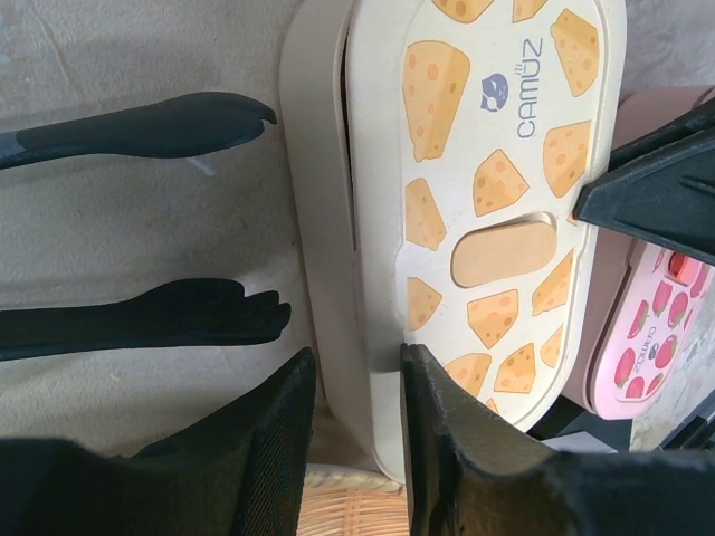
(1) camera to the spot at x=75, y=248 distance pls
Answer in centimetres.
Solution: 14.1 centimeters.
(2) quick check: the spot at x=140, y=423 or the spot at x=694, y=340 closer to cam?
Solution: The spot at x=140, y=423.
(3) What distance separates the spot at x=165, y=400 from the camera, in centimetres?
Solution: 16.9 centimeters.
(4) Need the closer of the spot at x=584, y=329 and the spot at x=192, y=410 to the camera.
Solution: The spot at x=192, y=410.
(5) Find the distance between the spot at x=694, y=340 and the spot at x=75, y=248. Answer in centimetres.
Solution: 50.8 centimeters.
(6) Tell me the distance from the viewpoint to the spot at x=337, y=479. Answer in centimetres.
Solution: 16.9 centimeters.
